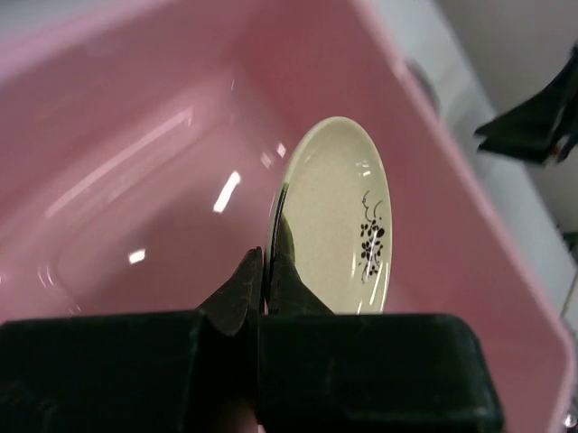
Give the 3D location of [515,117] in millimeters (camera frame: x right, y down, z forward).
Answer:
(264, -118, 415)

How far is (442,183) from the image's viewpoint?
0.973 feet

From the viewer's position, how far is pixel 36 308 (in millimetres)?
235

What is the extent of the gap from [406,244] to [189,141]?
23.6cm

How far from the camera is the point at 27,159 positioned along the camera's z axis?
0.615ft

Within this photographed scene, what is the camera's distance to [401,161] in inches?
12.13

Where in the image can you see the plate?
[339, 216]

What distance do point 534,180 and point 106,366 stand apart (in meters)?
0.807

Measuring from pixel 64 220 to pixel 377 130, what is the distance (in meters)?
0.253

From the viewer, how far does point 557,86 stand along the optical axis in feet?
1.283

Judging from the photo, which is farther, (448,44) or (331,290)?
(448,44)

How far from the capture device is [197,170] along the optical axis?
30.8 centimetres

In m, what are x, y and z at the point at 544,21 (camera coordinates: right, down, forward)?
(0.380, -0.296, 0.529)

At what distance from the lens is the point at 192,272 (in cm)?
29.4

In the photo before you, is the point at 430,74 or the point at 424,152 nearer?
the point at 424,152

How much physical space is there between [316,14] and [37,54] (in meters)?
0.190

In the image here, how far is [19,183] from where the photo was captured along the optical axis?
0.675 feet

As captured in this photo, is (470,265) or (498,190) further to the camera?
(498,190)
